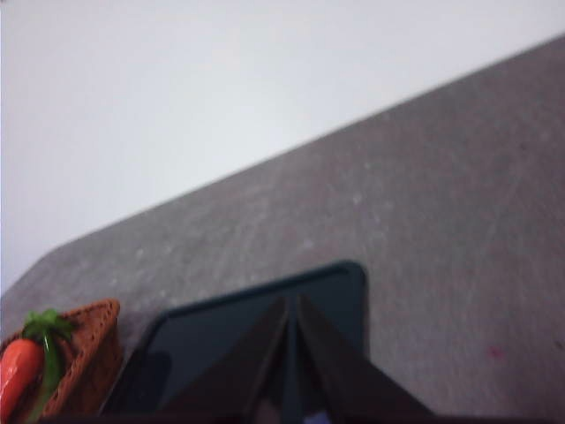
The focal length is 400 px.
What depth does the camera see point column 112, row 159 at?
It's 869 millimetres away.
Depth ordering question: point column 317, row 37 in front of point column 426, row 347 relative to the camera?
No
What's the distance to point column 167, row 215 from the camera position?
Looks like 807 millimetres.
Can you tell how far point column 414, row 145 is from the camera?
555 millimetres or so.
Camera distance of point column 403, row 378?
282 millimetres, roughly.
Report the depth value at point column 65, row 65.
Somewhere near 783 millimetres.
